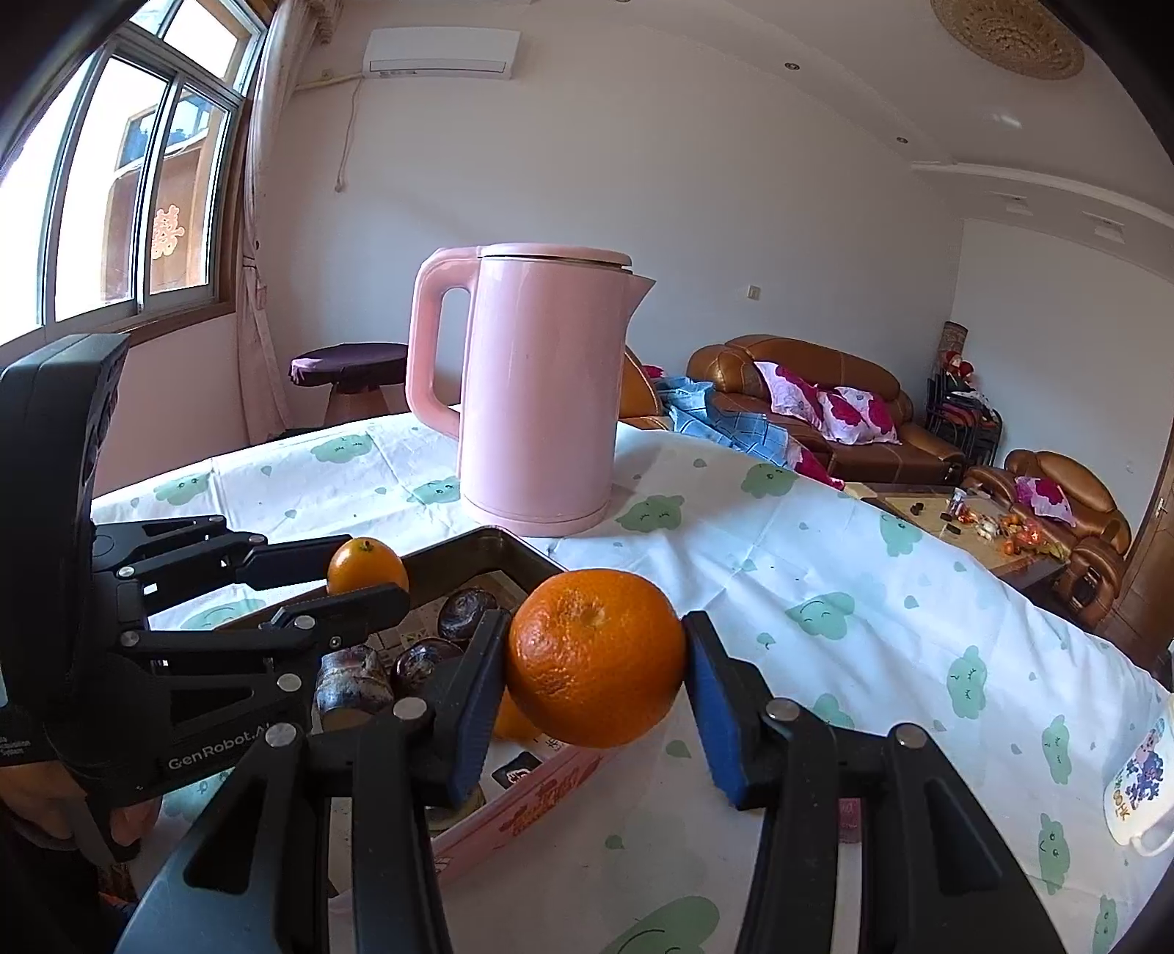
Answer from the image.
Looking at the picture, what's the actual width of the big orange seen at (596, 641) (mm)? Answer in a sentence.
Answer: Side to side, the width of the big orange seen at (596, 641) is about 42 mm.
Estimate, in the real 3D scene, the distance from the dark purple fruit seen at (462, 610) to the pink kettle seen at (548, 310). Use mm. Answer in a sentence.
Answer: The dark purple fruit seen at (462, 610) and the pink kettle seen at (548, 310) are 208 mm apart.
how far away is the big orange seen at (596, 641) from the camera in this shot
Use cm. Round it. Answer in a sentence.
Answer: The distance between the lens and the big orange seen at (596, 641) is 10 cm.
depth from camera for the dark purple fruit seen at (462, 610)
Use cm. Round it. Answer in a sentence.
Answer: Looking through the camera, the dark purple fruit seen at (462, 610) is about 24 cm away.
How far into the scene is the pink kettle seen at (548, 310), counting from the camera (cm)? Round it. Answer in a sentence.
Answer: The pink kettle seen at (548, 310) has a depth from the camera of 29 cm.
